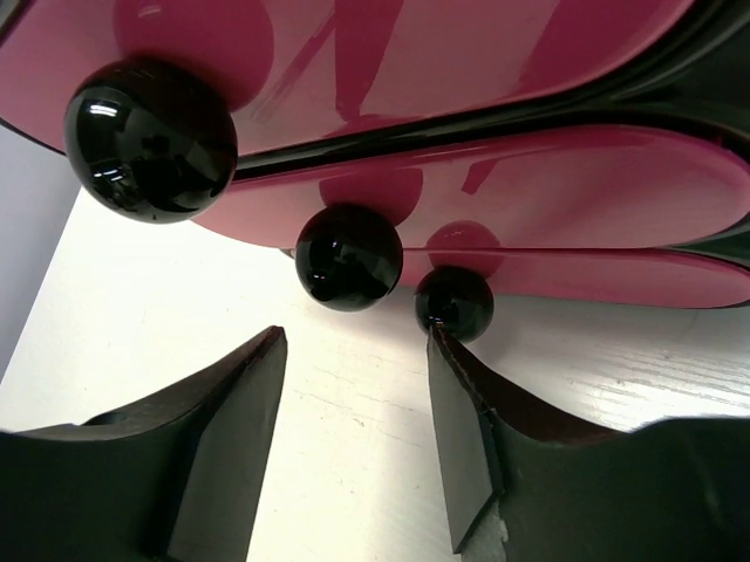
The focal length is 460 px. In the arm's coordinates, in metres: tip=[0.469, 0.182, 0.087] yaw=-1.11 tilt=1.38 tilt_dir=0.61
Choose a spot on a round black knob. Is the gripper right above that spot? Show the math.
Round black knob: at (149, 134)
Spot straight below the gripper: (462, 380)
Offset right in the image ≈ 0.025 m, ignoring height (the point only appears left of the landing spot because of the viewpoint)
Offset up in the image ≈ 0.009 m
Image right, in the arm's axes = (cos(yaw), sin(yaw)) = (cos(-1.11), sin(-1.11)) = (0.445, -0.896)
Image up, in the arm's axes = (-sin(yaw), cos(yaw)) = (0.896, 0.445)
Move = offset right × image right + offset up × image up = 0.025 × (0.445, -0.896) + 0.009 × (0.896, 0.445) = (0.019, -0.018) m
New position = tip + move = (0.469, 0.182) + (0.019, -0.018) = (0.488, 0.164) m
Distance to move = √(0.019² + (-0.018)²) = 0.026 m
Lined up (within 0.02 m)? 0.026 ≥ 0.02, so no
